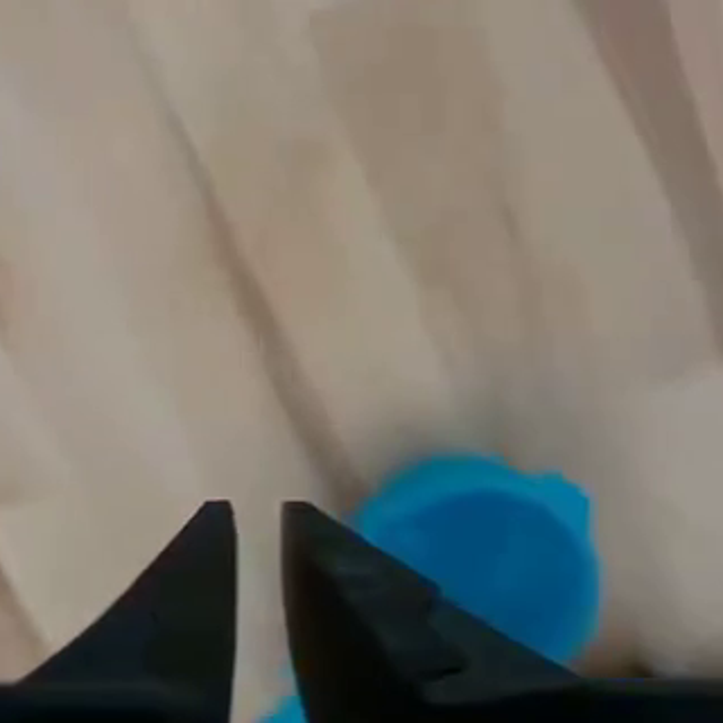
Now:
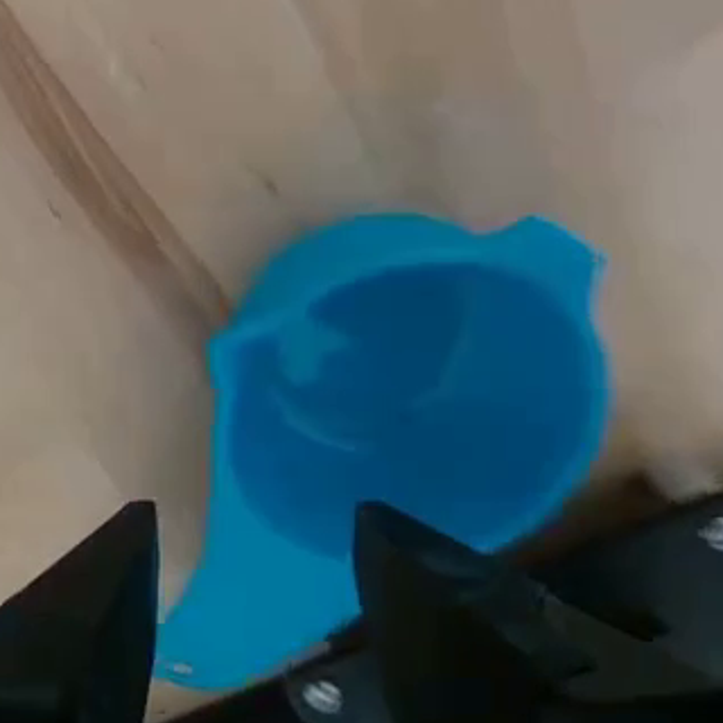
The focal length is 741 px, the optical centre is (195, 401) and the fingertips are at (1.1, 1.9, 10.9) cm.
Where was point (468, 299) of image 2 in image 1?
[520, 515]
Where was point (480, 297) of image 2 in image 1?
[527, 514]
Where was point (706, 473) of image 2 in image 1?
[682, 661]
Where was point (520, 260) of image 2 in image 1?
[547, 496]
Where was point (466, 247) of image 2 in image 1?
[518, 484]
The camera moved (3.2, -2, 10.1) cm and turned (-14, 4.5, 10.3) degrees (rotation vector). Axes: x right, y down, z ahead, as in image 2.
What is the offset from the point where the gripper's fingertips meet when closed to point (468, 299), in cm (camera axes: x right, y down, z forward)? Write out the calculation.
Same point in image 1: (520, 515)
Lens distortion: small, but the point shifts too little to triangulate reliably
Depth by eye ≈ 15.4 cm
Right of the camera = (x - centre x) * depth / focal length = (468 - 195) * 15.4 / 741 = 5.7 cm
Down from the camera = (y - centre y) * depth / focal length = (299 - 401) * 15.4 / 741 = -2.1 cm
From the fingertips = (right, down, depth) - fingertips = (5.7, -2.1, 15.4) - (1.1, 1.9, 10.9) = (4.6, -4.0, 4.5) cm
Would closing now pinch that exact spot? no
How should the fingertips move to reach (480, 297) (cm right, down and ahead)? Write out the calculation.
Same point in image 1: (527, 514)
Lens distortion: small, but the point shifts too little to triangulate reliably
Depth by eye ≈ 15.0 cm
Right of the camera = (x - centre x) * depth / focal length = (480 - 195) * 15.0 / 741 = 5.8 cm
Down from the camera = (y - centre y) * depth / focal length = (297 - 401) * 15.0 / 741 = -2.1 cm
From the fingertips = (right, down, depth) - fingertips = (5.8, -2.1, 15.0) - (1.1, 1.9, 10.9) = (4.7, -4.0, 4.1) cm
Would closing now pinch that exact spot? no
